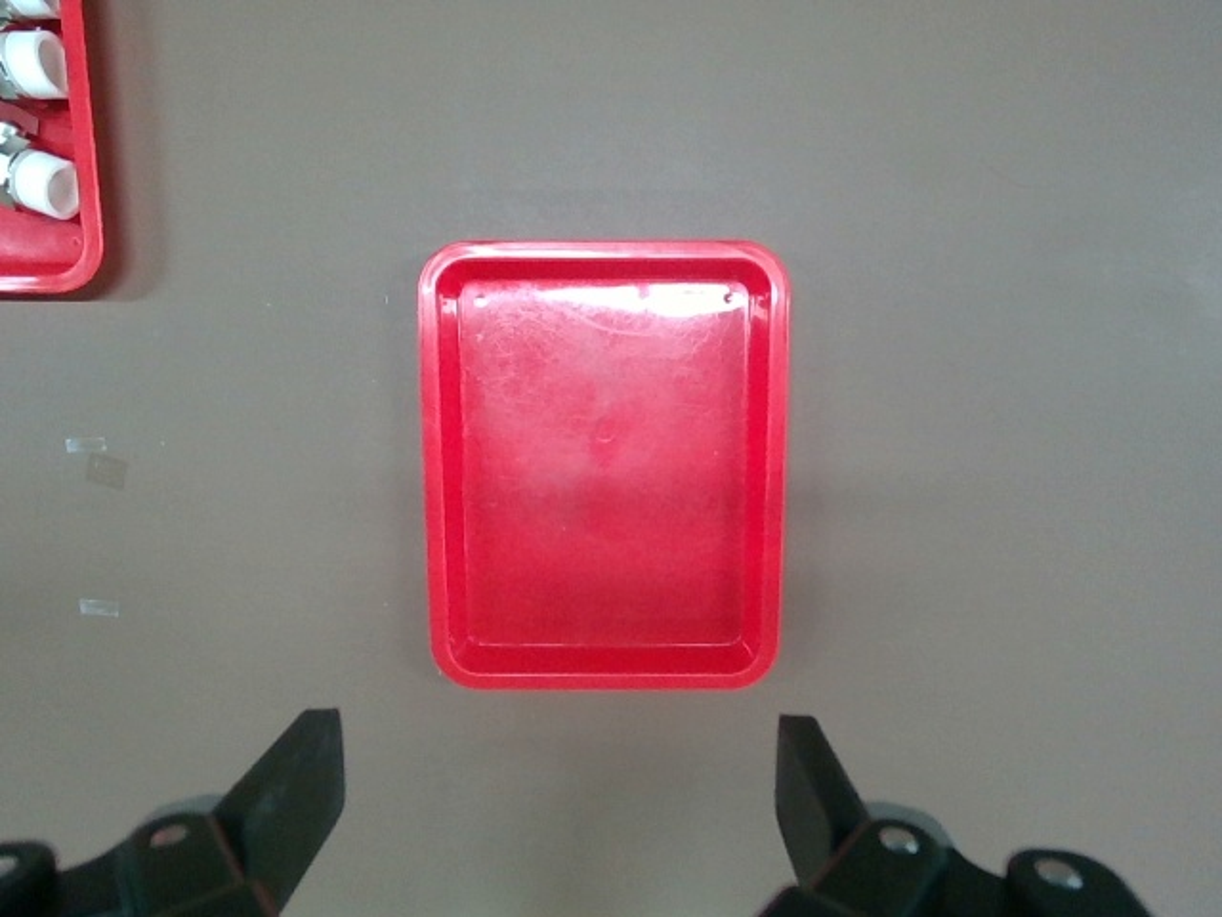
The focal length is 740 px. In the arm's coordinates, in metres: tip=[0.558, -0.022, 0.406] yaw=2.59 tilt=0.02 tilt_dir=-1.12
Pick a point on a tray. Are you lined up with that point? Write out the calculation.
Tray: pixel (604, 381)
Where the gripper would land: (603, 481)
Gap right in the image ≈ 0.001 m
Gap up in the image ≈ 0.078 m
Image right, in the arm's axes = (cos(yaw), sin(yaw)) = (cos(2.59), sin(2.59)) = (-0.852, 0.524)
Image up, in the arm's axes = (-sin(yaw), cos(yaw)) = (-0.524, -0.852)
Move = gap right * image right + gap up * image up = 0.001 * (-0.852, 0.524) + 0.078 * (-0.524, -0.852) = (-0.042, -0.066) m
Goal = tip + move = (0.558, -0.022) + (-0.042, -0.066) = (0.516, -0.088) m
Distance to move = sqrt((-0.042)^2 + (-0.066)^2) = 0.078 m
Lined up (within 0.02 m)? 0.078 >= 0.02, so no
